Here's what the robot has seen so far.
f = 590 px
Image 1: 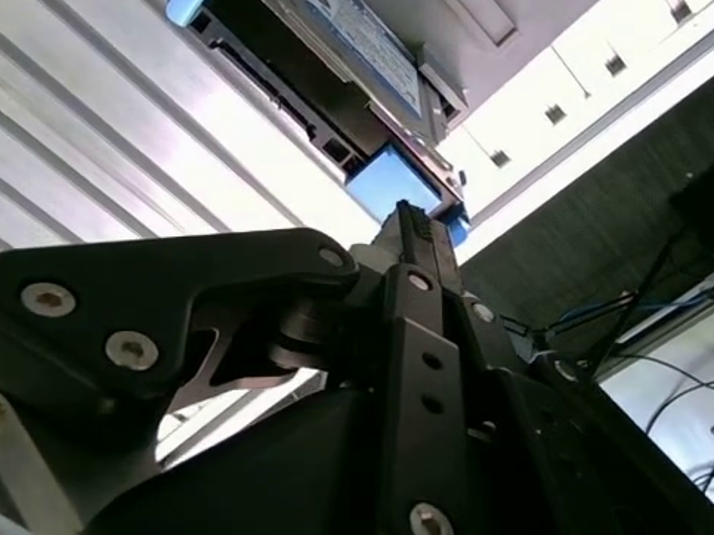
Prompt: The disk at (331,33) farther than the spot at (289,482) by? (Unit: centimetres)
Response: 12.8

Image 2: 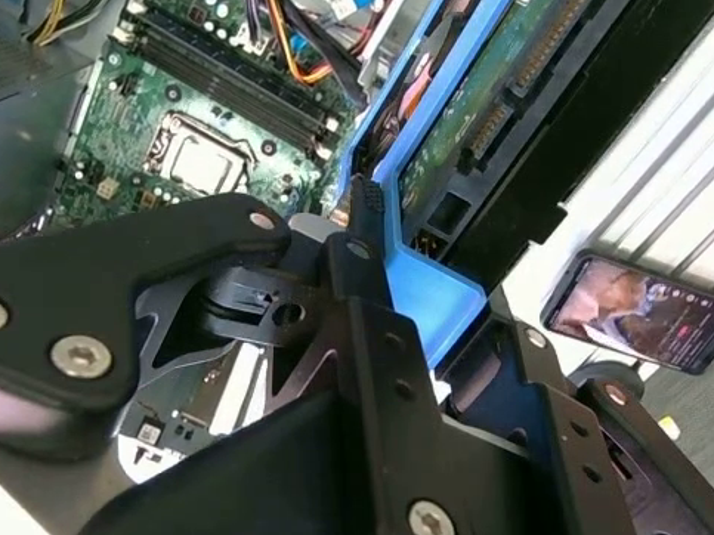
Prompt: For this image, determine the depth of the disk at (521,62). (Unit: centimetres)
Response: 11.6

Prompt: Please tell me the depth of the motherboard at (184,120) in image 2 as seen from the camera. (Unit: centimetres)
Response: 41.8

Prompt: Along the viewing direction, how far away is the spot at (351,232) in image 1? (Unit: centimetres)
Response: 38.0

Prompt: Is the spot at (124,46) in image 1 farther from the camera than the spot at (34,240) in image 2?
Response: yes

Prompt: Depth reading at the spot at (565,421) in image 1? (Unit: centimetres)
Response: 9.0

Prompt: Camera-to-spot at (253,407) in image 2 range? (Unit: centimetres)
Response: 45.1

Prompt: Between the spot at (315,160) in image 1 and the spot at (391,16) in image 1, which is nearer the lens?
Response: spot at (391,16) in image 1

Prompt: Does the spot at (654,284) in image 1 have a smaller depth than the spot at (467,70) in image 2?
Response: no

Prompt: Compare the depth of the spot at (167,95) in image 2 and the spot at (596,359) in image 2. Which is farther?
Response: spot at (596,359) in image 2

